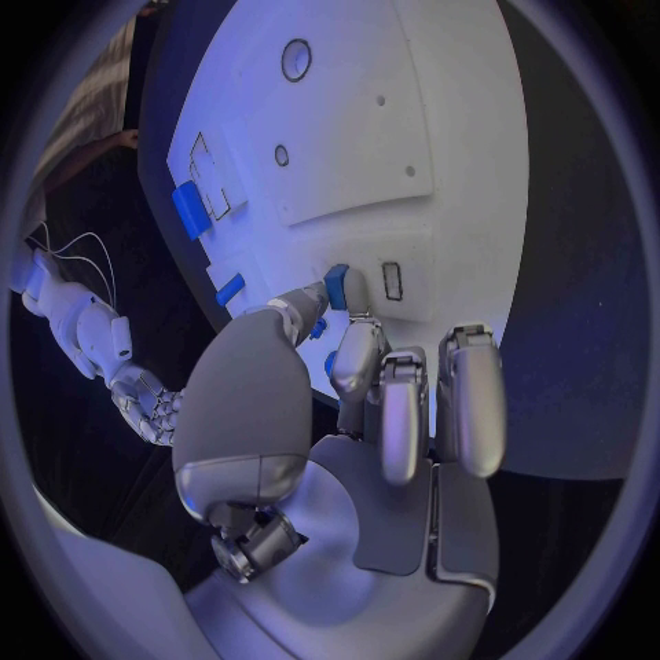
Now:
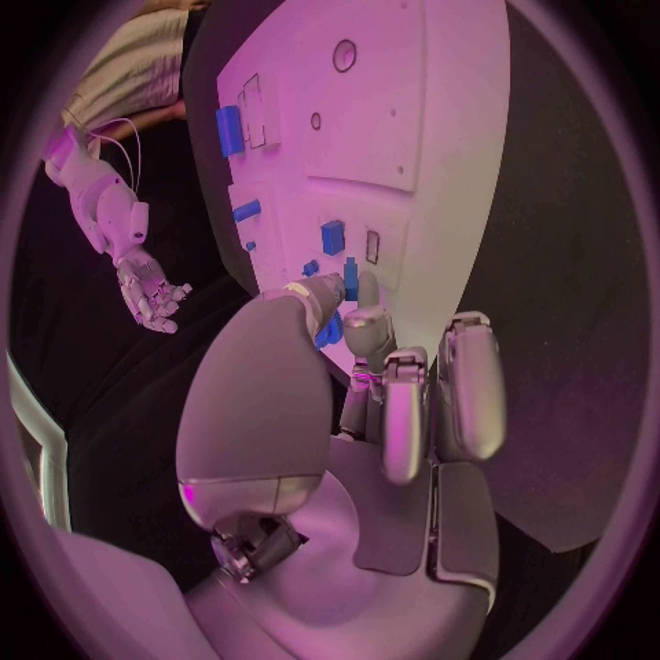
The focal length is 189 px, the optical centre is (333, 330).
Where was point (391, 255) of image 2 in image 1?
[419, 283]
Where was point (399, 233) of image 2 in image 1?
[424, 252]
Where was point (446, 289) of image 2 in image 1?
[492, 296]
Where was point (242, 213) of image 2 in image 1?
[227, 293]
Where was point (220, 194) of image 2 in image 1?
[202, 280]
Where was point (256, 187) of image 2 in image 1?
[234, 260]
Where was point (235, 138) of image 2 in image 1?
[199, 215]
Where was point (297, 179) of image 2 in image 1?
[277, 234]
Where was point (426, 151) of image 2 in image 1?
[437, 135]
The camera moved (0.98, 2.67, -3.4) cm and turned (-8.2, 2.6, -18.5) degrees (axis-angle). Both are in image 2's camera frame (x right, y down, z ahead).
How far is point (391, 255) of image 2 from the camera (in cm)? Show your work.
Match in image 1: (419, 283)
Lens distortion: too large to triangulate
Estimated depth ≈ 14.3 cm
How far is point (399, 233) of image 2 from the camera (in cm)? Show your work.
Match in image 1: (424, 252)
Lens distortion: too large to triangulate
Estimated depth ≈ 13.0 cm
